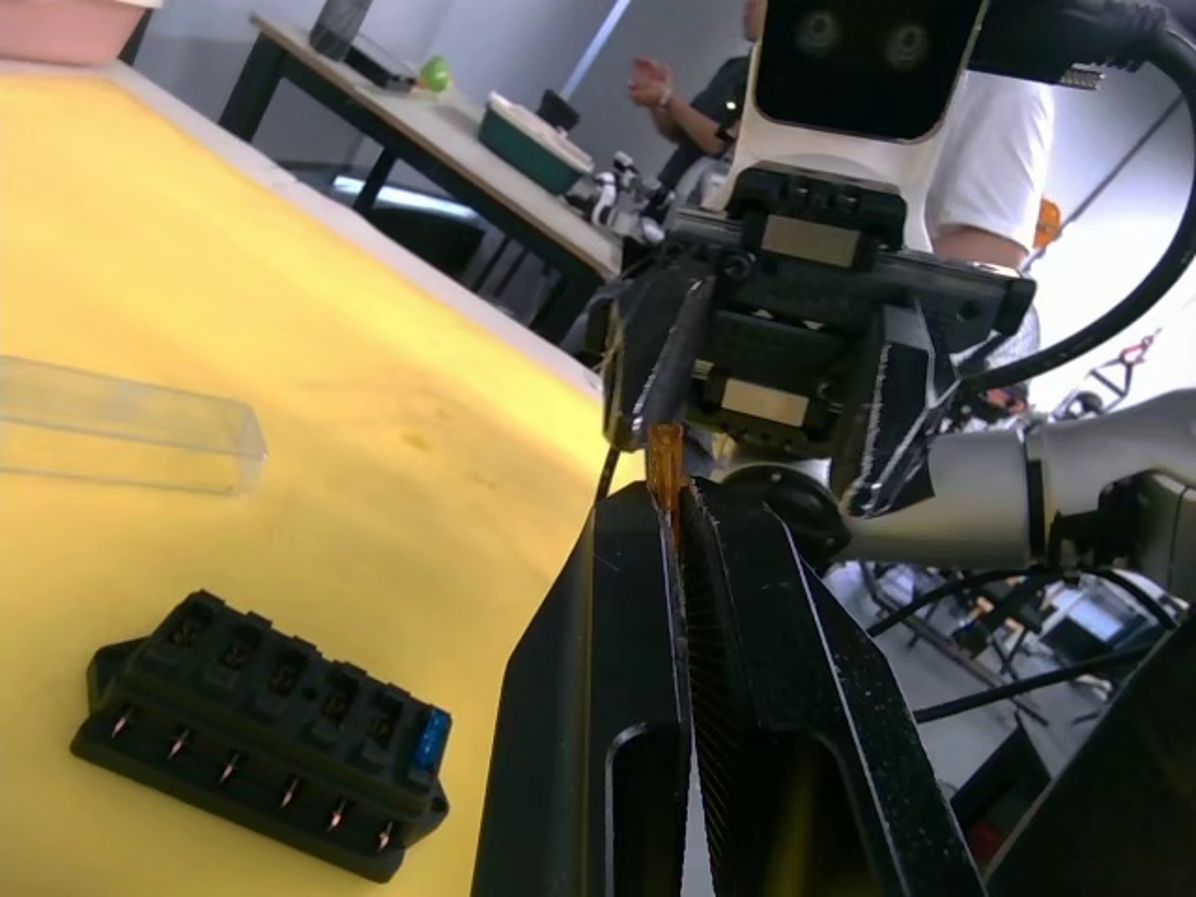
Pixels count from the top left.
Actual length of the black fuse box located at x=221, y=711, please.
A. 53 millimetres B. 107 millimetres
B. 107 millimetres
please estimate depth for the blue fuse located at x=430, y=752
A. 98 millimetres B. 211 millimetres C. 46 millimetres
B. 211 millimetres
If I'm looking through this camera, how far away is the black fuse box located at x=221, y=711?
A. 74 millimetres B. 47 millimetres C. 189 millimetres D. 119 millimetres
C. 189 millimetres
